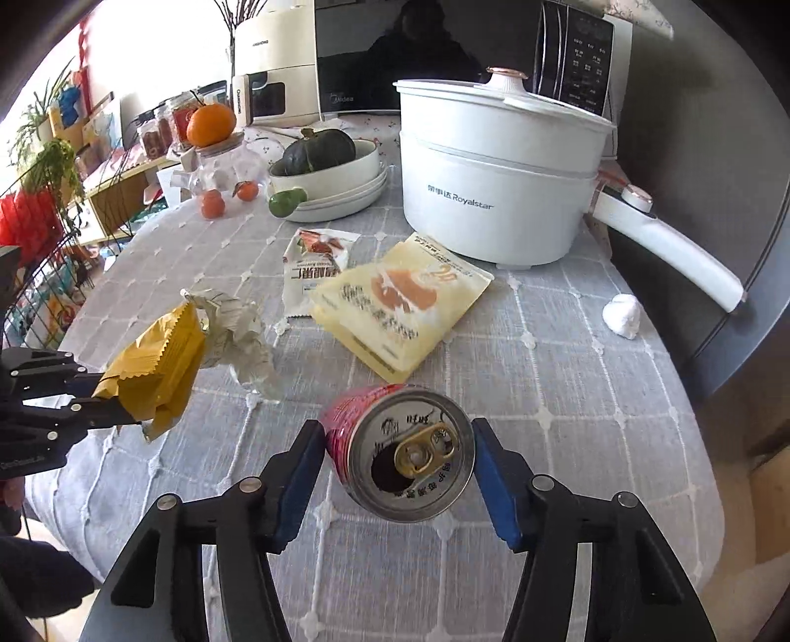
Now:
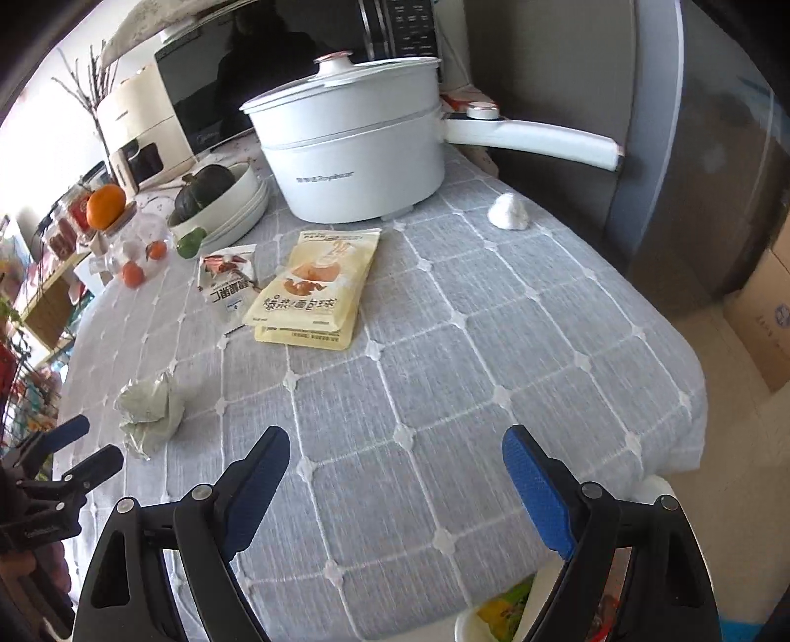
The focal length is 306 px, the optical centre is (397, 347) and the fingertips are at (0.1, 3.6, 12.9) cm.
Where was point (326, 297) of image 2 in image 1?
[408, 324]
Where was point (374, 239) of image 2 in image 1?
[482, 284]
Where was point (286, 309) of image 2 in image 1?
[362, 311]
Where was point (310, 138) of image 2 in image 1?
[460, 149]
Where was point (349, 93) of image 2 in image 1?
[524, 121]
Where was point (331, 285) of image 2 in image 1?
[418, 313]
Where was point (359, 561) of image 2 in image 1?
[343, 625]
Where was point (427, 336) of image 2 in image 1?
[508, 424]
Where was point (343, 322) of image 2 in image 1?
[412, 365]
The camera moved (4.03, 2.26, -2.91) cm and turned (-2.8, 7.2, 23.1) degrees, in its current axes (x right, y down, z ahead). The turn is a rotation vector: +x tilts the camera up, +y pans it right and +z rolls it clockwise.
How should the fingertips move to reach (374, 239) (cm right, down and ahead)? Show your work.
In image 1: (482, 284)
Lens distortion: too large to triangulate
Depth: about 29.5 cm
Right of the camera: about -2.4 cm
Down from the camera: about -10.9 cm
Offset = (right, down, depth) - fingertips = (-2.4, -10.9, 29.5) - (0.1, 3.6, 12.9) = (-2.5, -14.5, 16.6) cm
Between the fingers? no
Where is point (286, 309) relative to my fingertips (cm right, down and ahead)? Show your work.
In image 1: (362, 311)
Lens distortion: too large to triangulate
Depth: about 23.4 cm
Right of the camera: about -8.9 cm
Down from the camera: about -3.0 cm
Offset = (right, down, depth) - fingertips = (-8.9, -3.0, 23.4) - (0.1, 3.6, 12.9) = (-9.0, -6.6, 10.5) cm
Between the fingers? no
